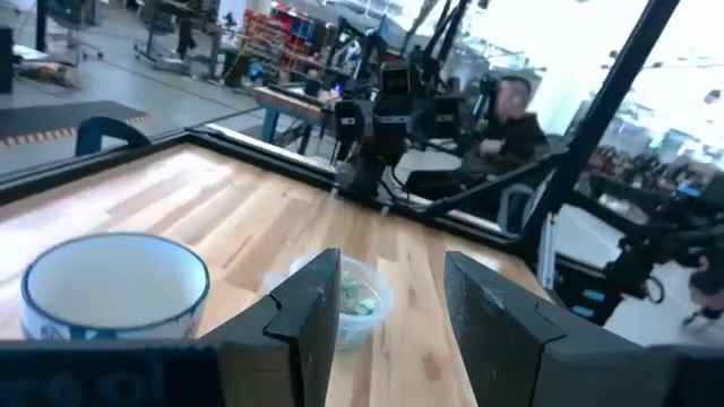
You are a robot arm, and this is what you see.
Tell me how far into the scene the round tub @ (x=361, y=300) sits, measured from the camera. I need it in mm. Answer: approx. 379 mm
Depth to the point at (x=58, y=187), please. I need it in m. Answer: approx. 0.441 m
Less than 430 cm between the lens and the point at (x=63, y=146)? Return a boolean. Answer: true
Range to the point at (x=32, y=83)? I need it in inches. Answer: approx. 125.4 in
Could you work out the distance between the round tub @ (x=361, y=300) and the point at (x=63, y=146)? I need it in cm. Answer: approx. 283.0 cm
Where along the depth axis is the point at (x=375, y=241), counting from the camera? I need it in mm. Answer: approx. 596 mm
